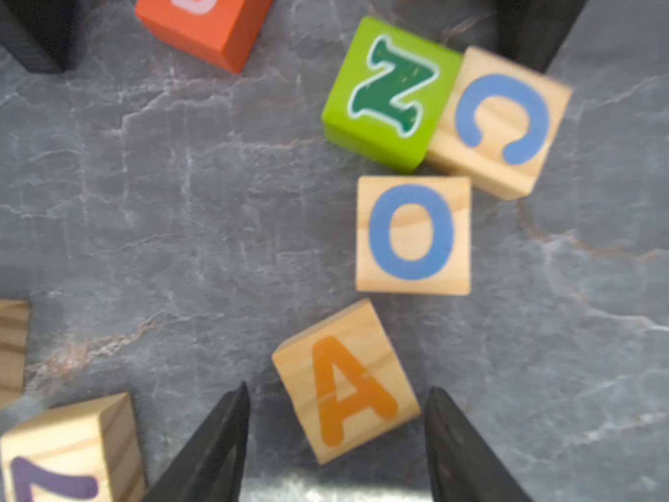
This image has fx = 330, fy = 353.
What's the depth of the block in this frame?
About 90 mm.
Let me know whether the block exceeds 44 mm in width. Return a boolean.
False
